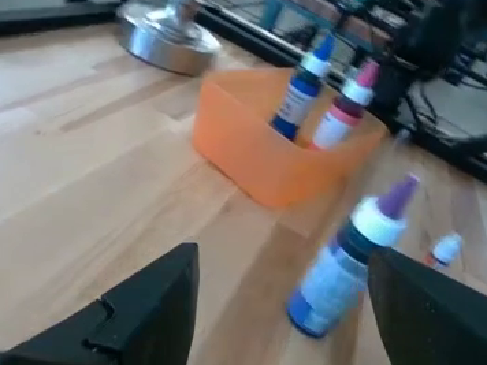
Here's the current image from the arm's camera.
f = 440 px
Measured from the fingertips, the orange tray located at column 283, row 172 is 26.1 centimetres away.
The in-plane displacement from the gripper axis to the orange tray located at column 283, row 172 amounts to 1.5 centimetres to the right and 5.5 centimetres down.
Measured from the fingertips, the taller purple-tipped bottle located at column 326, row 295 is 16.8 centimetres away.
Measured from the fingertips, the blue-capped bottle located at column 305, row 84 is 38.3 centimetres away.
